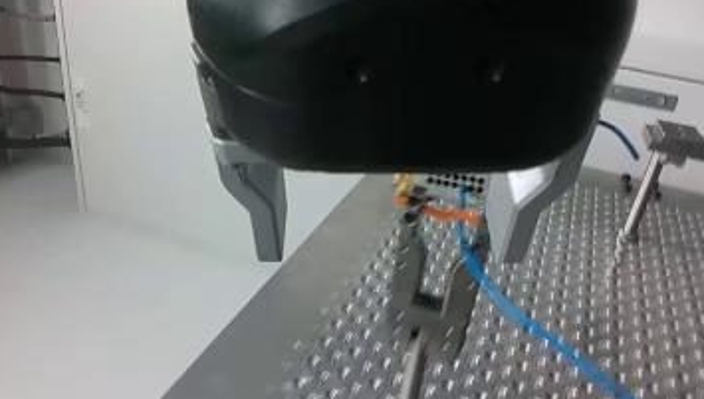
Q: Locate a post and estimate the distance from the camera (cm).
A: (407, 384), 25.4 centimeters
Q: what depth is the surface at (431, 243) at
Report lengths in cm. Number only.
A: 51.1
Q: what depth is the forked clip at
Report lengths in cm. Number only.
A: 22.9
